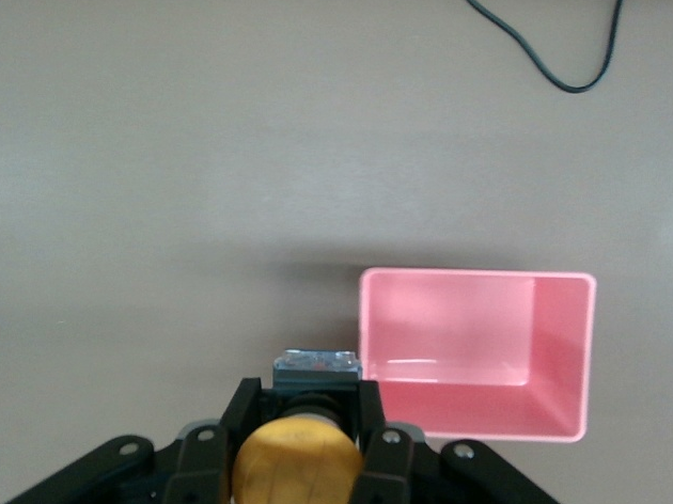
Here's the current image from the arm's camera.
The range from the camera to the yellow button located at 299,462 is 11.2 cm.
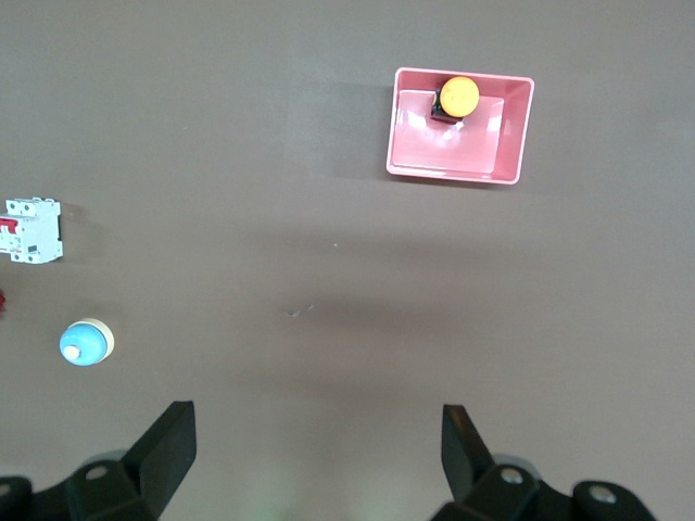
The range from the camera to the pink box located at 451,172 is 52.3 cm.
